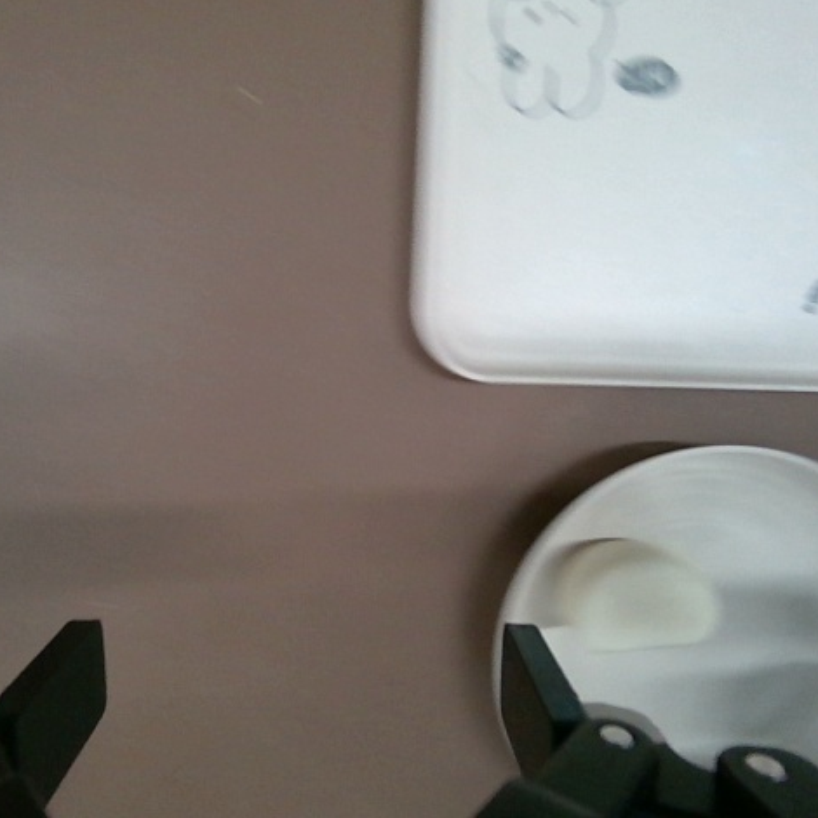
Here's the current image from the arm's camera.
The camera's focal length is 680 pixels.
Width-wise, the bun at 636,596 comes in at 0.051 metres.
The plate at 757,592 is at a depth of 0.333 metres.
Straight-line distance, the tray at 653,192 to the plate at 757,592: 0.203 metres.
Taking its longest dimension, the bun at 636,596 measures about 0.080 metres.
